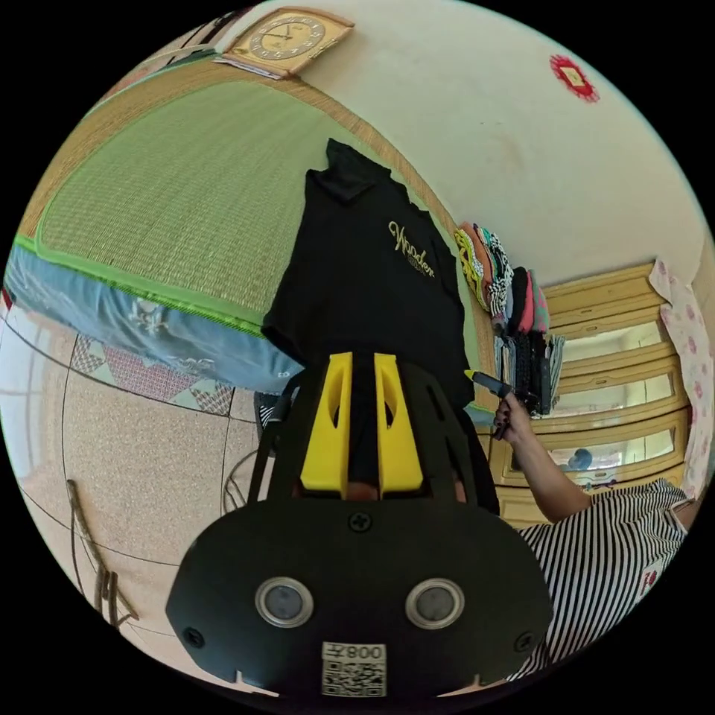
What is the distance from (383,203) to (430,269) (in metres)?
0.233

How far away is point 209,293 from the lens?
0.562 feet

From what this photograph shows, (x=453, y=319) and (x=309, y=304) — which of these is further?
(x=453, y=319)

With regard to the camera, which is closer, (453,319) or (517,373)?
(453,319)

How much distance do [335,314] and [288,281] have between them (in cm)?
8.1

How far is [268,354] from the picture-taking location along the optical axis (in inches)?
9.77

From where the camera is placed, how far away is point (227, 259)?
189 mm

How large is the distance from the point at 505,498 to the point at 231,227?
1902 mm

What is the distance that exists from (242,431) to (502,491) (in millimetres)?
1681

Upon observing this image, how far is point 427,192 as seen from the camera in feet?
2.441

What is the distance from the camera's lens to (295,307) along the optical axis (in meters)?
0.233

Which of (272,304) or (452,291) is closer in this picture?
(272,304)

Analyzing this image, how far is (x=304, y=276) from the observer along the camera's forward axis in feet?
0.844

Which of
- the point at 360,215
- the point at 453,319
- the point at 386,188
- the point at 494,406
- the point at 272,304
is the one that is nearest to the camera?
the point at 272,304

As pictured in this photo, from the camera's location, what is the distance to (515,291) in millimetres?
1029

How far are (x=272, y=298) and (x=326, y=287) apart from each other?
0.086 meters

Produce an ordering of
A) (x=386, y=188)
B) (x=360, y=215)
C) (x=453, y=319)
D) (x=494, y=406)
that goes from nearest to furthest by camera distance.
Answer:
(x=360, y=215), (x=386, y=188), (x=453, y=319), (x=494, y=406)

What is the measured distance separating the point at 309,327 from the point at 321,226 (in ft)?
0.618

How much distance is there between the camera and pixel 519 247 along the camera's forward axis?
1002 mm

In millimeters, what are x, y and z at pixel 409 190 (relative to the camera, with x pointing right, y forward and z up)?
(181, 595, 635)

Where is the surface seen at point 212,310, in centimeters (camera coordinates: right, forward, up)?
(-14.4, 17.2, 5.3)

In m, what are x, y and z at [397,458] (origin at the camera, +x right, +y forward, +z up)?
(0.013, 0.069, -0.033)

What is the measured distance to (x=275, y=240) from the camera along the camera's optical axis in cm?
23.7
